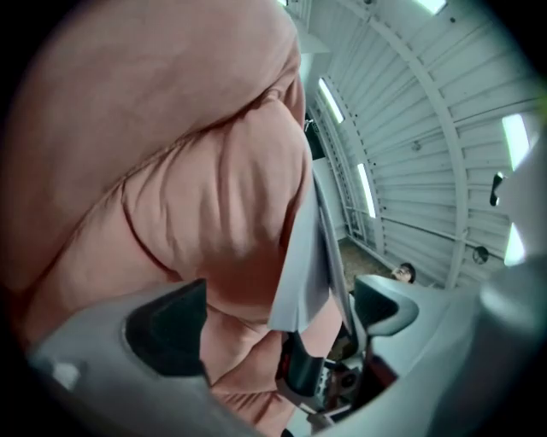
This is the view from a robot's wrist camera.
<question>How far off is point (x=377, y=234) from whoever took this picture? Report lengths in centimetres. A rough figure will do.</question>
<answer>Depth: 285 cm.</answer>
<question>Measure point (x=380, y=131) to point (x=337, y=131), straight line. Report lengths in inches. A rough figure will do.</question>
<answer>Looks like 61 in.</answer>
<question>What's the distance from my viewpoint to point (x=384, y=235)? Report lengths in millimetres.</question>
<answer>Somewhere near 2826 mm.</answer>
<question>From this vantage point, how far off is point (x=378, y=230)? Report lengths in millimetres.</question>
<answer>The depth is 2835 mm.</answer>
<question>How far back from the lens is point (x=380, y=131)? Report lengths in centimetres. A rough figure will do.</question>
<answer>That's 173 cm.</answer>
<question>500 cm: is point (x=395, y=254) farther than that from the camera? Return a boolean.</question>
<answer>False</answer>
